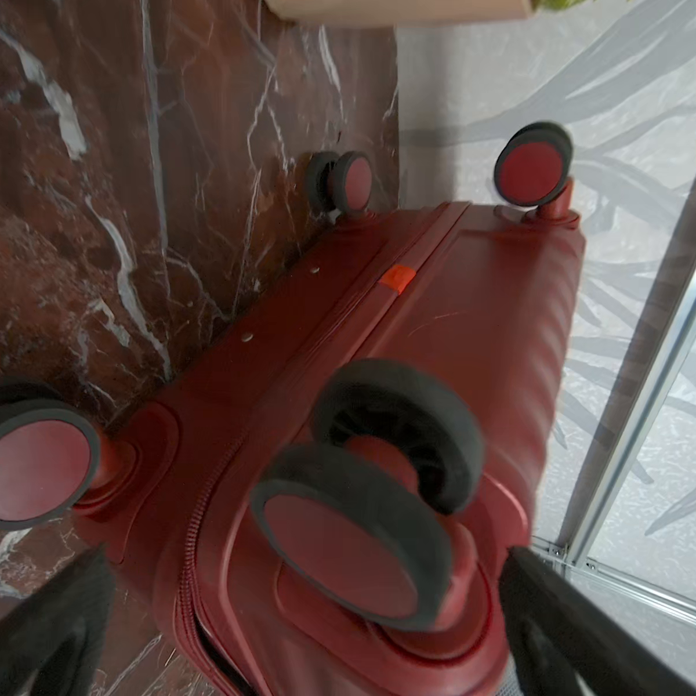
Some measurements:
The off-center distance of the wheel at (380, 399) from the gripper centerline is 2 cm to the right.
Pointing the TCP at the wheel at (380, 399) means moving it in the image up.
